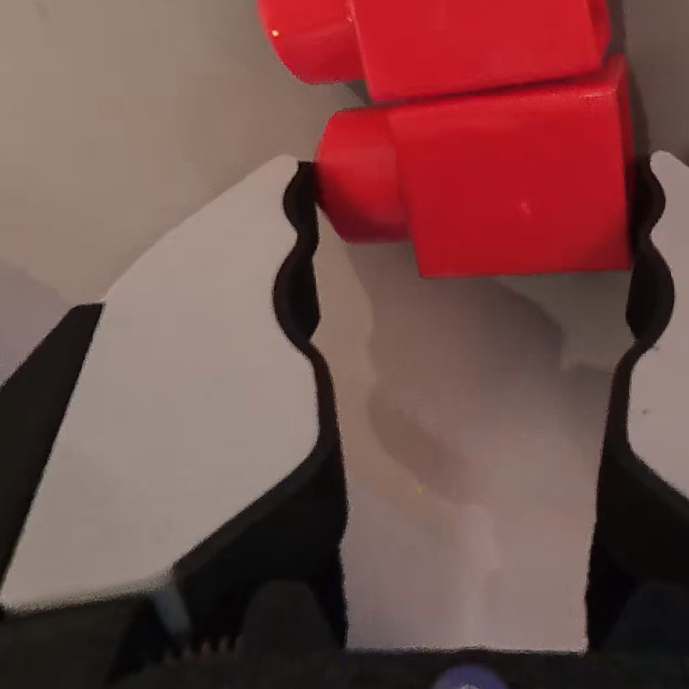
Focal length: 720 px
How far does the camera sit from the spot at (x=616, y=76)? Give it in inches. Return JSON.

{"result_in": 4.0}

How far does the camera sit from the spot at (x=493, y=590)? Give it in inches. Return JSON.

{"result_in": 8.2}

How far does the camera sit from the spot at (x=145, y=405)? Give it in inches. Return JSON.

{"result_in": 3.3}

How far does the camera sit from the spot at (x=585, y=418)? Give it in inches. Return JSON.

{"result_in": 6.6}

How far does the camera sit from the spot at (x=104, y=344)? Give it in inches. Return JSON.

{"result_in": 3.6}

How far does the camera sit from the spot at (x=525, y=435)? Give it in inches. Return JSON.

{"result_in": 7.0}

